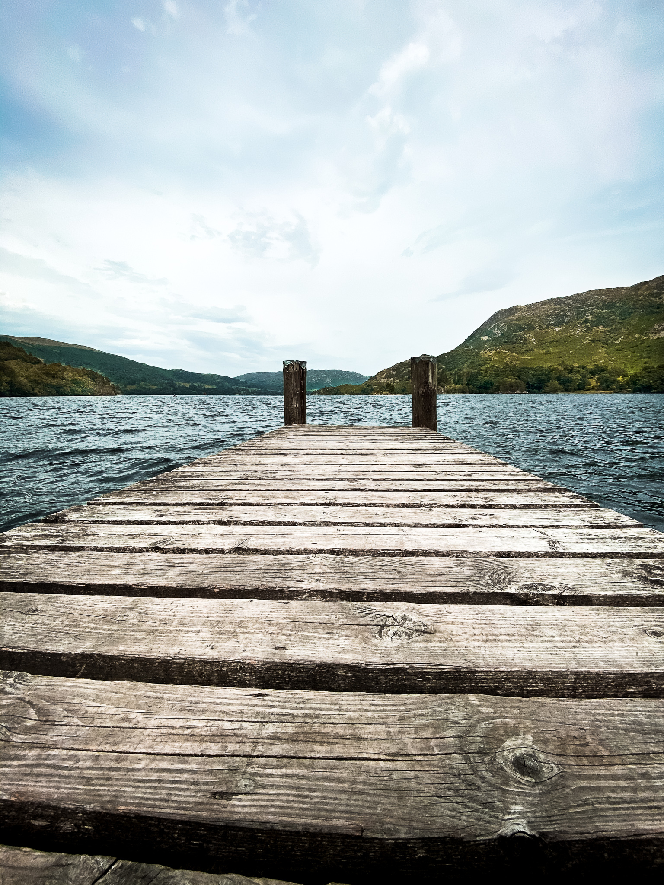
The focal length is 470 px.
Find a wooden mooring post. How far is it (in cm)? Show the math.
Location: (424, 391)
Edges: (422, 354), (425, 427)
Size in pixels = sqrt((425 - 422)^2 + (427 - 354)^2) = 73 px
True size: about 58.0 cm
Distance from the camera = focal length * true size / size in pixels = 470 * 58.0 / 73 = 373.4 cm
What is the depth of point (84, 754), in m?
0.787
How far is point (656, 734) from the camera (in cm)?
79.6
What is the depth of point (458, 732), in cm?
79.8
